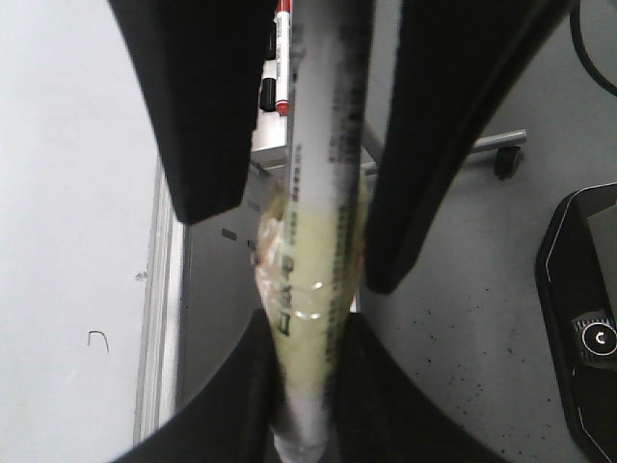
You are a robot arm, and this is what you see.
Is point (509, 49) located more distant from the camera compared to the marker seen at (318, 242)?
no
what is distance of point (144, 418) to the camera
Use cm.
Estimated at 24.4 cm.
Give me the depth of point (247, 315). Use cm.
It's roughly 41.0 cm from the lens.
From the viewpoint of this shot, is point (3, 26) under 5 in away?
no
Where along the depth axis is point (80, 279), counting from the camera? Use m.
That's 0.254 m.
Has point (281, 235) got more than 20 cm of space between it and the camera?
no
